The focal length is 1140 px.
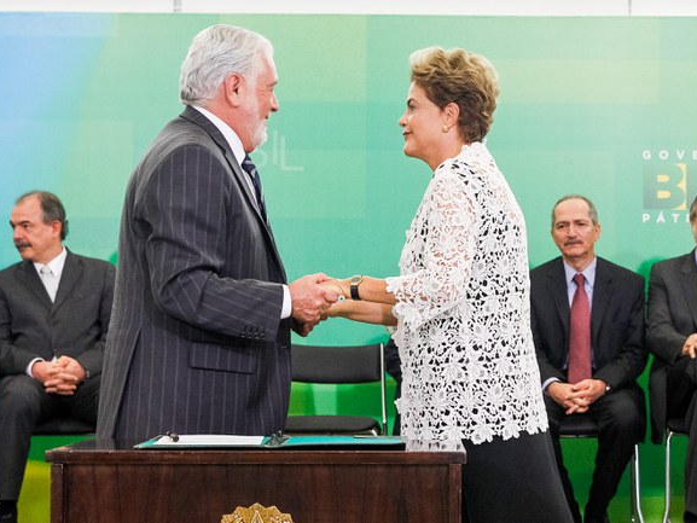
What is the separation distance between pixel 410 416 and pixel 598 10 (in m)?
4.48

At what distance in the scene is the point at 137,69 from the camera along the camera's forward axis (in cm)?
641

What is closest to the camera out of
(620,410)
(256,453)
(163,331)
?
(256,453)

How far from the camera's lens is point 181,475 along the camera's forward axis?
2.08 m

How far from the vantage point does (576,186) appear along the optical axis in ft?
21.2

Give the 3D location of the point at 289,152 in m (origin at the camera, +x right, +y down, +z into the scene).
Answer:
(-0.33, -0.61, 6.45)

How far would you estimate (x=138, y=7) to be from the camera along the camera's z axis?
6.66 meters

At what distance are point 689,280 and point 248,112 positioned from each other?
149 inches

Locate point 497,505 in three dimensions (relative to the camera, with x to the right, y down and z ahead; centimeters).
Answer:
(35, 57, 267)

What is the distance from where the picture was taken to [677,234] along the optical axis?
6.47m

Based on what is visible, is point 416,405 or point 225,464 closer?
point 225,464

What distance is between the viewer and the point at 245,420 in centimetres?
267

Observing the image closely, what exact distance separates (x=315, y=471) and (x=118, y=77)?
186 inches

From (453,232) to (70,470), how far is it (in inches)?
42.8

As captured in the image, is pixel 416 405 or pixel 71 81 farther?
pixel 71 81

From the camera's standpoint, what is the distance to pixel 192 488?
6.83 feet

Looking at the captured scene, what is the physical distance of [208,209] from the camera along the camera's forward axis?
102 inches

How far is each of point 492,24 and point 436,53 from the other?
3.55m

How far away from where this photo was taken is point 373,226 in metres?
6.43

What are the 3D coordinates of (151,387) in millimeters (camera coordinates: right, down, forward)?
(-450, 287, 2608)

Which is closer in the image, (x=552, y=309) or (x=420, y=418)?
(x=420, y=418)

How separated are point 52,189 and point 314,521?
4.66m

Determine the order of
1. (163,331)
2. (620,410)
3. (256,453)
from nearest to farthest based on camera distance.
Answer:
1. (256,453)
2. (163,331)
3. (620,410)
